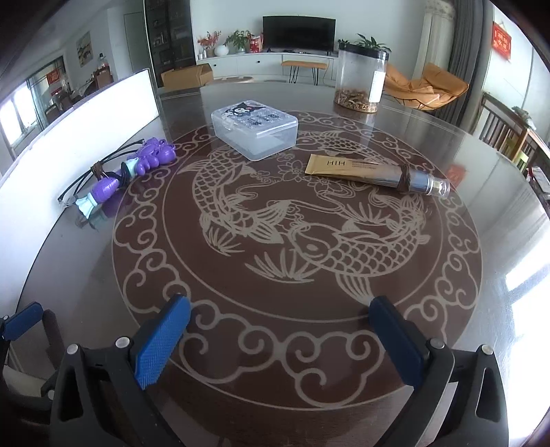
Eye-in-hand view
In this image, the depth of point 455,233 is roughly fourteen centimetres.
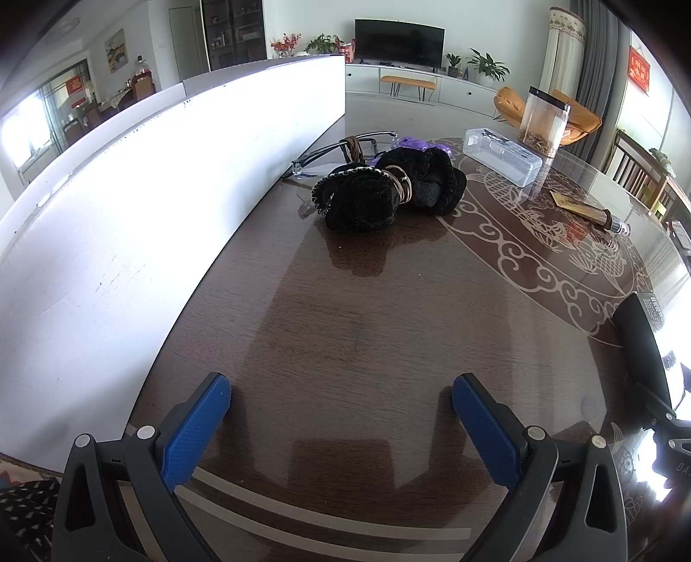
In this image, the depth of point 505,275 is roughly fifteen centimetres.
